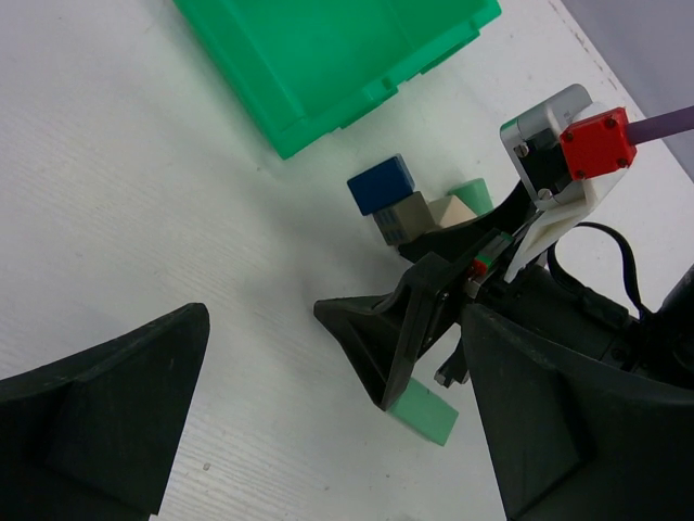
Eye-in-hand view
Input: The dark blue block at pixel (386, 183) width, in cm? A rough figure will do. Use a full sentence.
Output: The width across the dark blue block at pixel (386, 183) works out to 3 cm.
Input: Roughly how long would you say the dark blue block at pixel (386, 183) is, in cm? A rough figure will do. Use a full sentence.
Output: Lengthwise, the dark blue block at pixel (386, 183) comes in at around 4 cm.
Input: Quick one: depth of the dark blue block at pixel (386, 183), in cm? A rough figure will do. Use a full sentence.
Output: Along the camera's viewing axis, the dark blue block at pixel (386, 183) is 31 cm out.
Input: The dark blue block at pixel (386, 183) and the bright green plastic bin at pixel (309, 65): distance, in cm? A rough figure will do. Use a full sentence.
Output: The dark blue block at pixel (386, 183) and the bright green plastic bin at pixel (309, 65) sit about 10 cm from each other.
